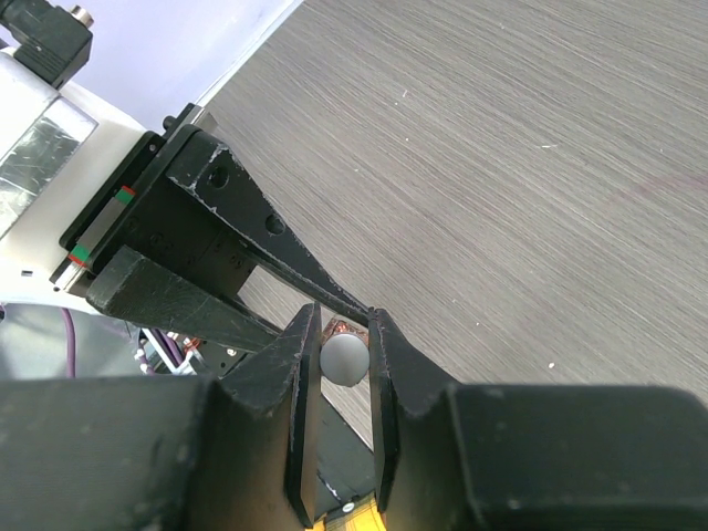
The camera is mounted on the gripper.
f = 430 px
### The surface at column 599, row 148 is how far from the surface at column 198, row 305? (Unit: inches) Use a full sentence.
Measured in 3D, the distance from the surface at column 198, row 305 to the surface at column 599, row 148 is 18.3 inches.

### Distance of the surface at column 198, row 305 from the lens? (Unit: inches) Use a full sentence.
The surface at column 198, row 305 is at a depth of 6.4 inches.

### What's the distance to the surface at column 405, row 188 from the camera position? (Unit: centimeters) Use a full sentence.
Along the camera's viewing axis, the surface at column 405, row 188 is 51.9 centimeters out.

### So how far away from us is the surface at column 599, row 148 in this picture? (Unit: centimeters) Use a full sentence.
The surface at column 599, row 148 appears at a camera distance of 46.6 centimeters.

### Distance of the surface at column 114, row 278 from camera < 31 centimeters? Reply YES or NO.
YES

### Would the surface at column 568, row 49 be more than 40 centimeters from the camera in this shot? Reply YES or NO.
YES

